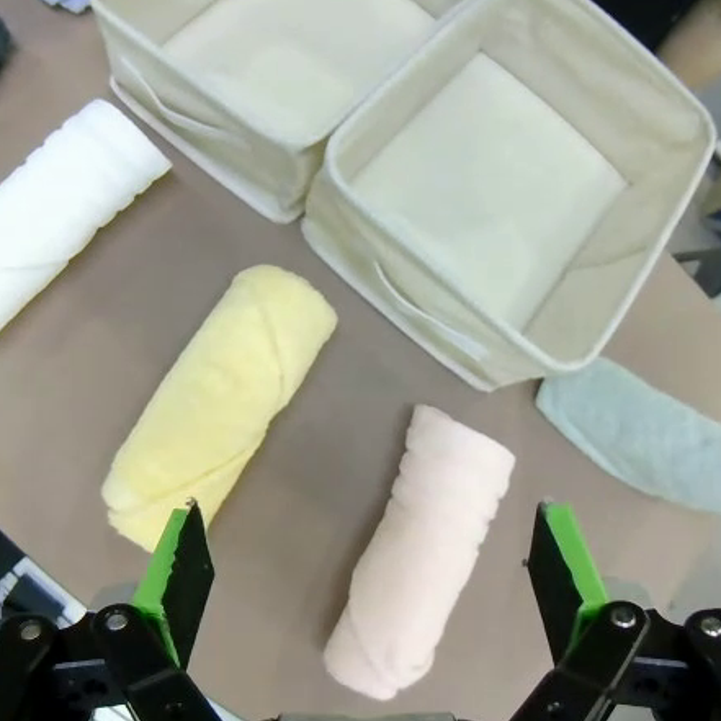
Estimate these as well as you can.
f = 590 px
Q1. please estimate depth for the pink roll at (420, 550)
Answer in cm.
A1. 41.1 cm

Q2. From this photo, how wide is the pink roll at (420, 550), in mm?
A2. 82 mm

